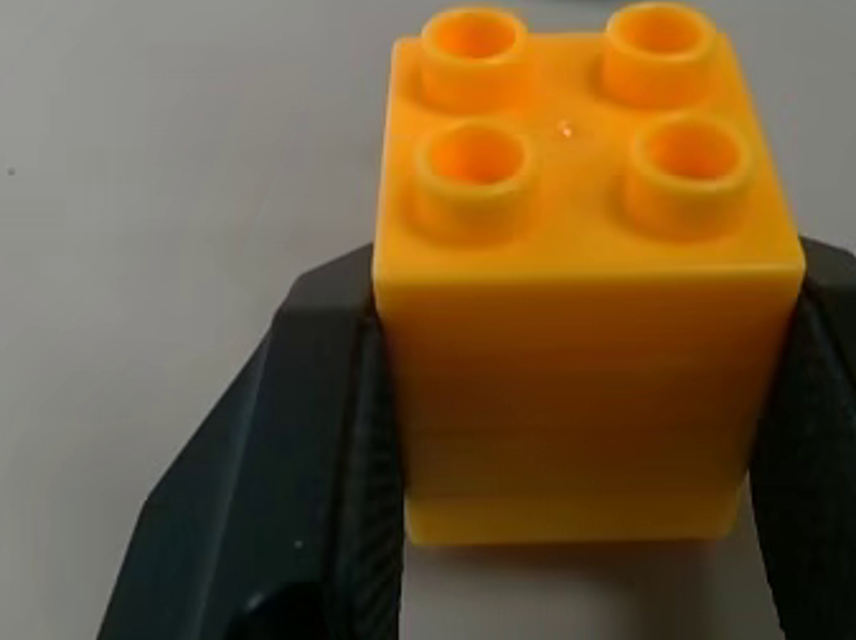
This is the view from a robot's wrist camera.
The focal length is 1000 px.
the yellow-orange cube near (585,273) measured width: 32 mm
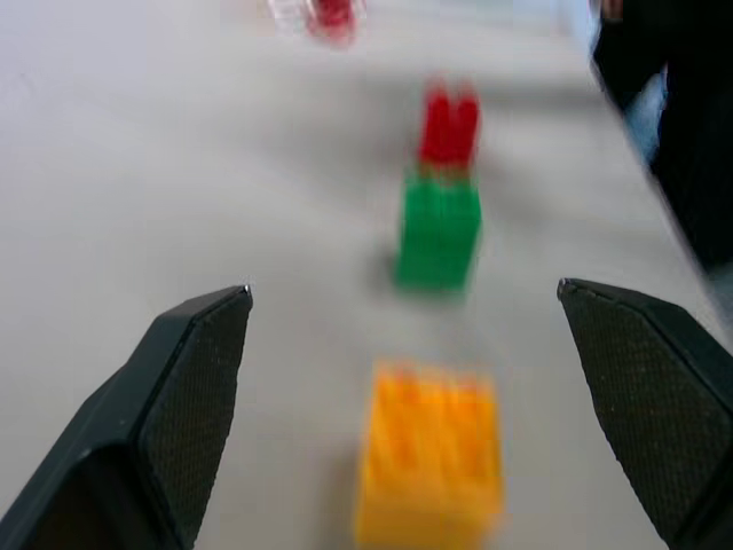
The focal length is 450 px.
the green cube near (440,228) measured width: 30 mm
